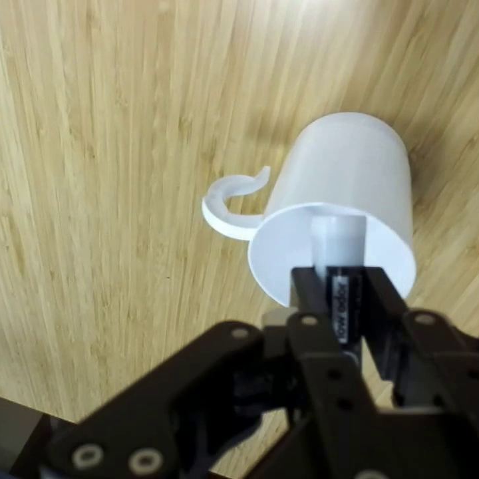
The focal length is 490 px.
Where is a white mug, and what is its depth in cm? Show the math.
Location: (343, 177)
Edge pixels: (205, 217), (411, 201)
Size in pixels = √((411 − 205)² + (217 − 201)²) = 207 px
Real size ≈ 9.5 cm
Depth = focal length × real size ÷ size in pixels = 490 × 9.5 ÷ 207 = 22.5 cm
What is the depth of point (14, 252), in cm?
41.3
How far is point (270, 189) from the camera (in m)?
0.298
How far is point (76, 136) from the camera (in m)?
0.309
